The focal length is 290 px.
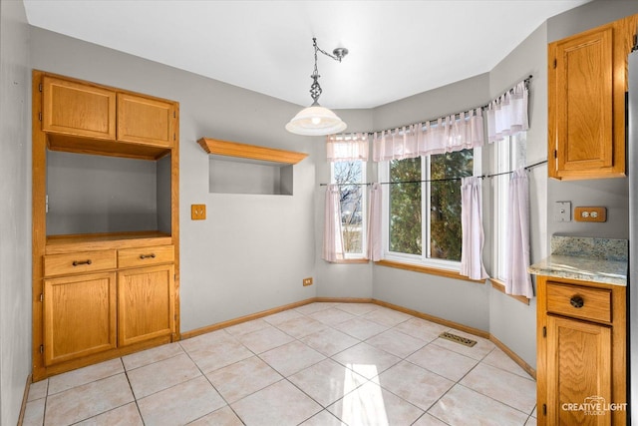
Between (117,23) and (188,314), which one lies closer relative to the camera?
(117,23)

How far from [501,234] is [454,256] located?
1.97 ft

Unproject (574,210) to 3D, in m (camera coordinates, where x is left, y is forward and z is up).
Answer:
(-1.75, 1.99, 0.02)

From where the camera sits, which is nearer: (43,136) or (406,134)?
(43,136)

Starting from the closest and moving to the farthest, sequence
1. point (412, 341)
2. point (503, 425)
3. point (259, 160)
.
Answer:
point (503, 425) → point (412, 341) → point (259, 160)

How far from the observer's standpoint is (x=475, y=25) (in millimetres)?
2193

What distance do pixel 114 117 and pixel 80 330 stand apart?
1.77 m

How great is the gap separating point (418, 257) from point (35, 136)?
377cm

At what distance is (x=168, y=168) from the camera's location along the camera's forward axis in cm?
286

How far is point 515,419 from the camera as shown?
1762mm

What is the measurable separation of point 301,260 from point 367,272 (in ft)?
2.98

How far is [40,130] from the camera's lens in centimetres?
216

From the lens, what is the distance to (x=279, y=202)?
3.61 meters

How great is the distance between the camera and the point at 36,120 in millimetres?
2143

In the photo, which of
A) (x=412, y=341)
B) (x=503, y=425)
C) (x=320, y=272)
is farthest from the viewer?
(x=320, y=272)

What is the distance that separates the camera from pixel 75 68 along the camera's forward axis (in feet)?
7.73

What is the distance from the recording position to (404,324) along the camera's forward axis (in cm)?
322

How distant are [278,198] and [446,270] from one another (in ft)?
6.92

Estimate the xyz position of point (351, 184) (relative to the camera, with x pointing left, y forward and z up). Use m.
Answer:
(-0.44, 3.94, 0.39)

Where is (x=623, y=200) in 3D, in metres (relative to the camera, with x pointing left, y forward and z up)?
(-1.92, 1.83, 0.08)

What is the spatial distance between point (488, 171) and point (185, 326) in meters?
3.40

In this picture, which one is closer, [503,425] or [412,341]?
[503,425]

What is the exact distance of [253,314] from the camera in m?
3.38
